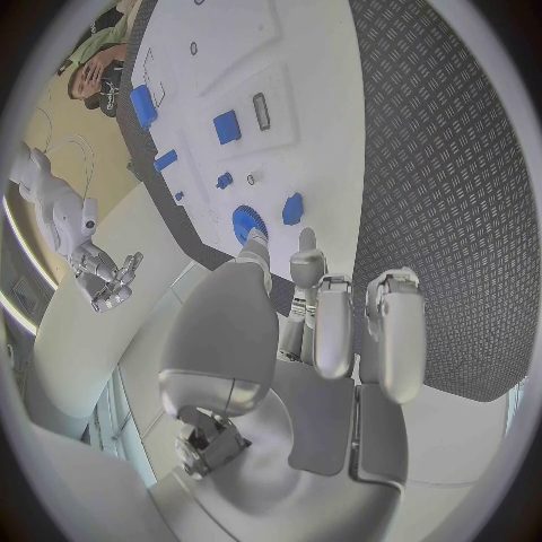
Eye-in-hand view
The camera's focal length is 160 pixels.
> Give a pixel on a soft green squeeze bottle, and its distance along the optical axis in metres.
not visible
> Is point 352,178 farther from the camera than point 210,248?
no
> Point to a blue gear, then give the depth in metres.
245,221, 0.20 m
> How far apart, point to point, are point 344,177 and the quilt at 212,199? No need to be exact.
not visible
